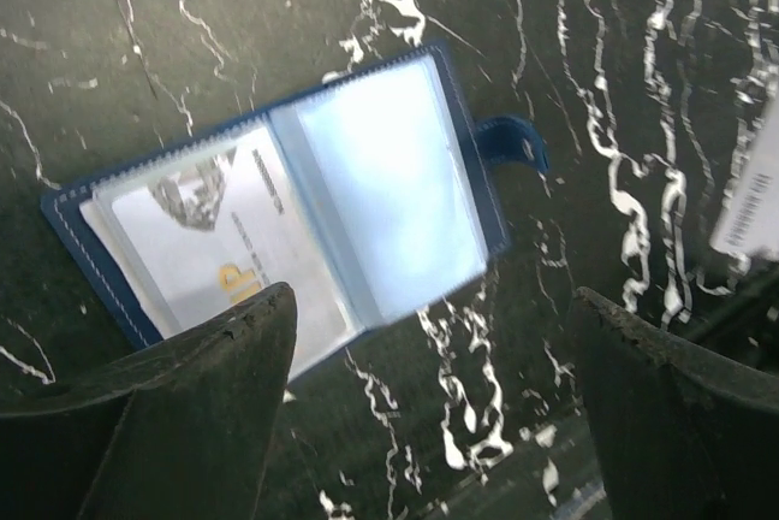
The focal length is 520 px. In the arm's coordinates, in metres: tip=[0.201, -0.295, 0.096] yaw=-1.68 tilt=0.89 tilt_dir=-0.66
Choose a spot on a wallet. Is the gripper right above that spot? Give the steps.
Wallet: at (329, 195)
Where the gripper would land: (341, 259)
Error right in the picture ≈ -0.005 m
Error up in the picture ≈ 0.026 m
Picture right, in the arm's axes = (cos(yaw), sin(yaw)) = (cos(-1.68), sin(-1.68)) = (-0.109, -0.994)
Picture up, in the arm's axes = (-sin(yaw), cos(yaw)) = (0.994, -0.109)
Move = error right · picture right + error up · picture up = -0.005 · (-0.109, -0.994) + 0.026 · (0.994, -0.109) = (0.026, 0.002) m
Target = tip + move = (0.201, -0.295) + (0.026, 0.002) = (0.227, -0.293) m
Distance to move = √(0.026² + 0.002²) = 0.026 m
Lined up (within 0.02 m)? 0.026 ≥ 0.02, so no
